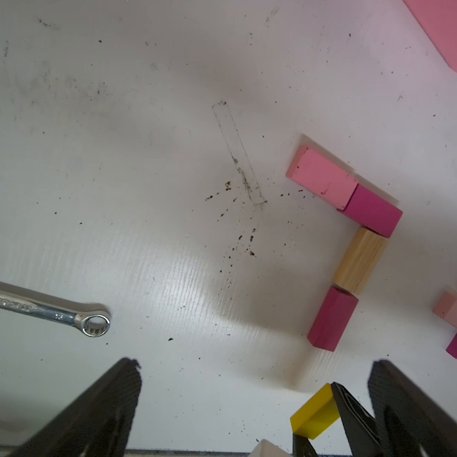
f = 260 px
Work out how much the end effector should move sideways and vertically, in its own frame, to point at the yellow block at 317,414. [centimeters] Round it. right by 5, down by 16
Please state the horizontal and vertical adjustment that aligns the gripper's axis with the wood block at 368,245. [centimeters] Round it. right by 11, down by 4
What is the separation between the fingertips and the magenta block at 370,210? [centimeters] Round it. 19
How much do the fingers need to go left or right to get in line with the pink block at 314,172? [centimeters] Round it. right by 5
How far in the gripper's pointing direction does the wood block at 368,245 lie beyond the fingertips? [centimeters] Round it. 15
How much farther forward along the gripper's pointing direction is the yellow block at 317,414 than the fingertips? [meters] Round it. 0.07
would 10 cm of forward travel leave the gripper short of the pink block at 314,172 Yes
